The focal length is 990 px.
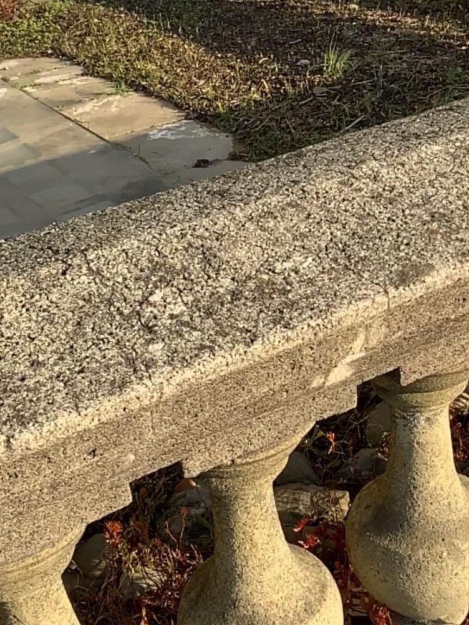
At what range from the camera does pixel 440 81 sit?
12.9ft

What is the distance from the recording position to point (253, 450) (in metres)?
1.00

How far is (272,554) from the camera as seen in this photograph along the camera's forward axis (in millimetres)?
1128

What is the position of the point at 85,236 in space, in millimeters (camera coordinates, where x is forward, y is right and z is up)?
(951, -140, 71)

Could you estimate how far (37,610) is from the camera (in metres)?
1.00

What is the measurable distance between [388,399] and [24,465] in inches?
21.3

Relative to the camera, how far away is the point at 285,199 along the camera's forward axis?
97cm

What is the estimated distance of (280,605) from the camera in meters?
1.12

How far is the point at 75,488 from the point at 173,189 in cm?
35

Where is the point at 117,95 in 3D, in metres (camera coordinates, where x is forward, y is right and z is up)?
(4.36, -0.49, 0.92)

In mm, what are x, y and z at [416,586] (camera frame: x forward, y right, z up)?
(1234, 233, -350)

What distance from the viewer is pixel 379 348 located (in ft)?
3.03

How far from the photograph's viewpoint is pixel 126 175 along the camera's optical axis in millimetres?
3514

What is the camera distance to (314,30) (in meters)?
4.75
